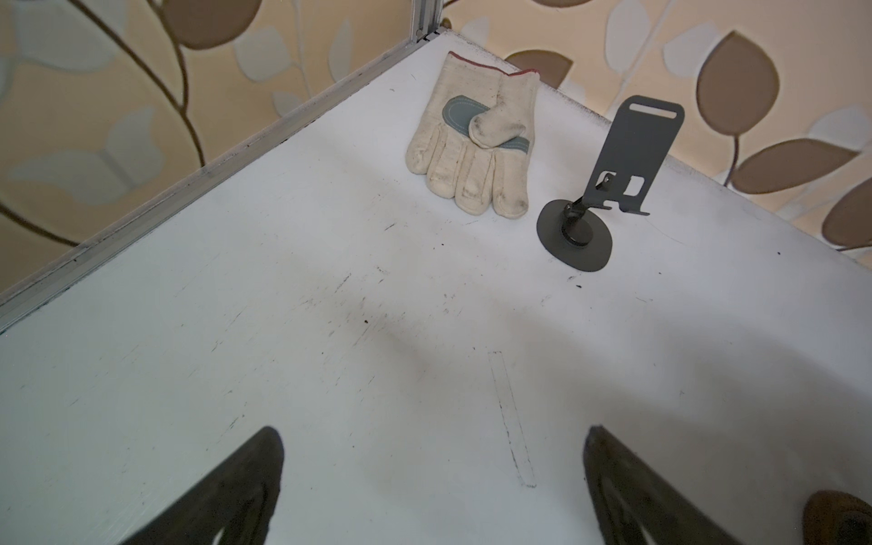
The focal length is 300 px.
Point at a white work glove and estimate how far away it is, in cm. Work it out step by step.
Position in the image: (470, 146)
Opposite edges: (420, 123), (531, 148)
Apparent size = √((531 − 420)² + (148 − 123)²) = 114 px
Physical size ≈ 13.1 cm
Depth = focal length × physical size / apparent size = 300 × 13.1 / 114 = 34.5 cm
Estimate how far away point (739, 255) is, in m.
0.353
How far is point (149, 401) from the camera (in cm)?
19.7
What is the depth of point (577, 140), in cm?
39.8
